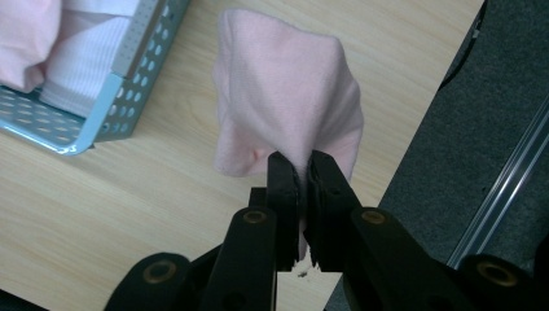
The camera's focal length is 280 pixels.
### depth from camera for point column 49, row 240
Answer in inches.
11.1 inches

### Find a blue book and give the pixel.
not in this picture

### How much distance separates the camera from point column 291, row 298, in inches?
11.3 inches

